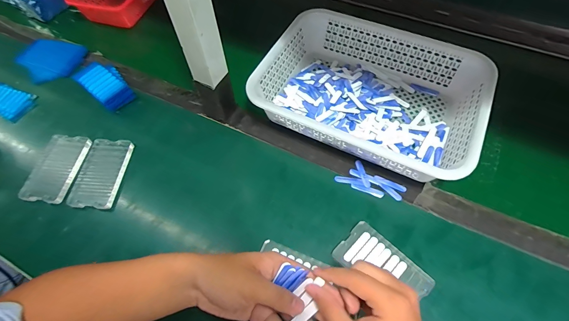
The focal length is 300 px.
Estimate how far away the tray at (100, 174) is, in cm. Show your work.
Opposite edges: (108, 139), (81, 208)
Real size ≈ 12.1 cm
Size in the image = √((108 − 81)² + (208 − 139)²) = 74 px
Distance from the camera = focal length × real size ÷ size in the image = 300 × 12.1 ÷ 74 = 49.1 cm
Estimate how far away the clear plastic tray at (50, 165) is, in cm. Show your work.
Opposite edges: (68, 135), (33, 201)
Real size ≈ 12.3 cm
Size in the image = √((68 − 33)² + (201 − 135)²) = 75 px
Distance from the camera = focal length × real size ÷ size in the image = 300 × 12.3 ÷ 75 = 49.2 cm
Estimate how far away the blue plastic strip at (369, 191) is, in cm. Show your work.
Opposite edges: (352, 184), (383, 196)
Real size ≈ 5.3 cm
Size in the image = √((383 − 352)² + (196 − 184)²) = 33 px
Distance from the camera = focal length × real size ÷ size in the image = 300 × 5.3 ÷ 33 = 48.2 cm
